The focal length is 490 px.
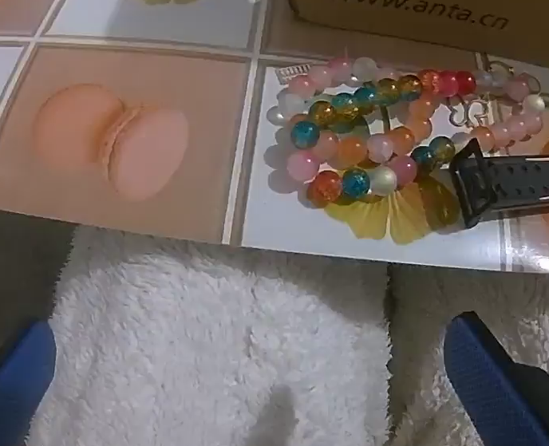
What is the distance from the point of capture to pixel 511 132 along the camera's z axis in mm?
174

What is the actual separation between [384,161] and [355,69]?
0.043m

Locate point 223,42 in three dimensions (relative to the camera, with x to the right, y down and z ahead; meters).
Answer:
(-0.020, -0.073, 0.188)

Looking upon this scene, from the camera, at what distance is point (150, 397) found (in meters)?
0.160

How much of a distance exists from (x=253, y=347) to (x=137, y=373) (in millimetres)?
42

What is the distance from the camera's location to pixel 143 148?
0.166 meters

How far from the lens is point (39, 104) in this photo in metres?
0.171

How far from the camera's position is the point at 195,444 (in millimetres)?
158

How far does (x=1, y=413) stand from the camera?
0.078 metres

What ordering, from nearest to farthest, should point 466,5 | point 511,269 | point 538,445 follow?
point 538,445 → point 511,269 → point 466,5

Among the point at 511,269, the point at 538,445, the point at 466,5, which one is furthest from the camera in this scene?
the point at 466,5

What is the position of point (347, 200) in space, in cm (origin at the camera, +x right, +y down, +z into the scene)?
(2.4, -0.7, 16.1)

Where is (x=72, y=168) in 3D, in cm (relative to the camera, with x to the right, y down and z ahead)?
(-7.1, -1.8, 16.1)

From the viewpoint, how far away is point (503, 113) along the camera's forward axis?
0.179 m

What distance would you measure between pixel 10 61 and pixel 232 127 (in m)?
0.103

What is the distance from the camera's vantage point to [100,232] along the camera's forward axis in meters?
0.179

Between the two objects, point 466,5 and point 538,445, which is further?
point 466,5

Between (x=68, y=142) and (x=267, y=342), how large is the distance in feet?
0.335

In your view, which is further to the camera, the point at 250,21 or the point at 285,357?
the point at 250,21

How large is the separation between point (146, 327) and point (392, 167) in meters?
0.102

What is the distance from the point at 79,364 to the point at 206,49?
0.431 ft

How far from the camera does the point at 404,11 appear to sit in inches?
7.21
